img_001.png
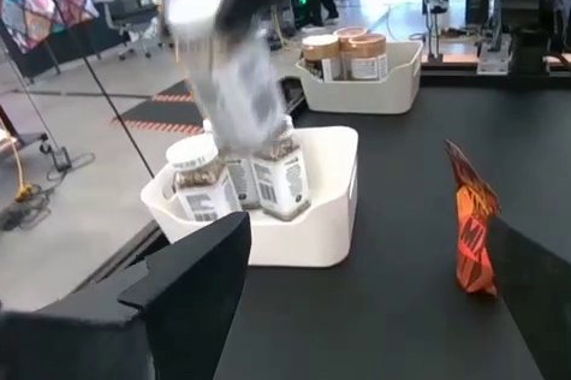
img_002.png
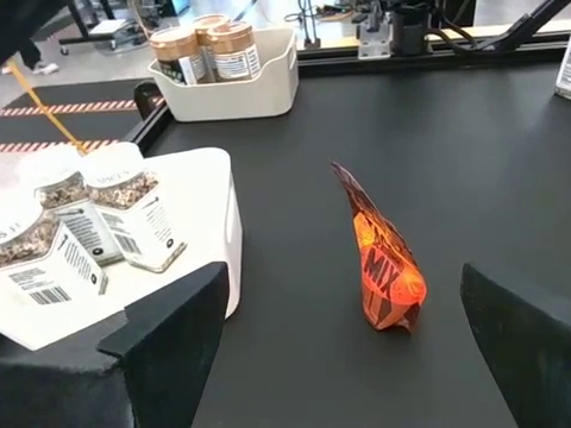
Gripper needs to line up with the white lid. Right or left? left
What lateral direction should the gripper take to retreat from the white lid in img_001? right
